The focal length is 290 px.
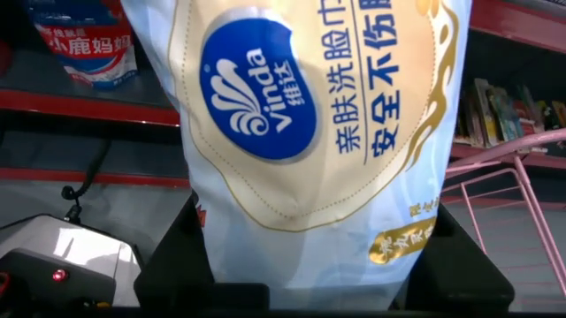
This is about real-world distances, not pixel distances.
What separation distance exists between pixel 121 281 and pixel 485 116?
3.711 ft

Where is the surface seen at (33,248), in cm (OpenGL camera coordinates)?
(-62.7, -23.1, -71.8)

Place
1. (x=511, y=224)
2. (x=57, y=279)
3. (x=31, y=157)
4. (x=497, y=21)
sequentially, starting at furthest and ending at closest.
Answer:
(x=511, y=224) > (x=31, y=157) > (x=57, y=279) > (x=497, y=21)

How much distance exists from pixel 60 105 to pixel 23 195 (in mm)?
505

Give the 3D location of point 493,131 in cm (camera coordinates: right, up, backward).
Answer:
(62.0, 7.6, -84.1)

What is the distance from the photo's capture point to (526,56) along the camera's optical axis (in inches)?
35.21

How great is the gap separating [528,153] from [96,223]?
136.8 centimetres

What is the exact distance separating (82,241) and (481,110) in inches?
46.70

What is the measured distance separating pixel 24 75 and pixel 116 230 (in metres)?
0.54

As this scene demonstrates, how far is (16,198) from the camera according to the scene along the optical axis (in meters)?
0.88

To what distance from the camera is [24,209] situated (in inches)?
34.61

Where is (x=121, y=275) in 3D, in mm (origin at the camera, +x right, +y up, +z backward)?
(-428, -315, -760)

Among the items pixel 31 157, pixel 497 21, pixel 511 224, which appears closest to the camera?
pixel 497 21

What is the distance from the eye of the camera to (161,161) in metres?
0.98

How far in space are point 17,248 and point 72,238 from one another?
0.369 feet

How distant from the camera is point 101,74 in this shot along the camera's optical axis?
1.914 ft

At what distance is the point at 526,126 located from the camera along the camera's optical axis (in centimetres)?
92.2

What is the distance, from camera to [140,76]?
0.65m

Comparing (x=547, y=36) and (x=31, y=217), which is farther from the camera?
(x=31, y=217)

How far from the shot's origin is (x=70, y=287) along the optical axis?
72.0 cm

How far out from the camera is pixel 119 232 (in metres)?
0.93

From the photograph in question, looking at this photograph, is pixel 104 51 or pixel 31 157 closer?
pixel 104 51
